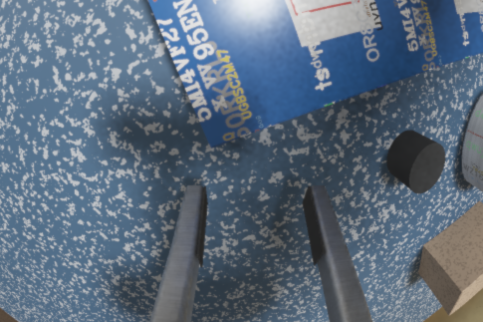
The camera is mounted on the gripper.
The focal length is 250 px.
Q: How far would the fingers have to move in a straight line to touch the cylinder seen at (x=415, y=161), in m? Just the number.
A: 0.086
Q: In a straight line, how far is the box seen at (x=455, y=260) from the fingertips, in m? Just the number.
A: 0.193
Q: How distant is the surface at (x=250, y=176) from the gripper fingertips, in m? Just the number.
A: 0.022
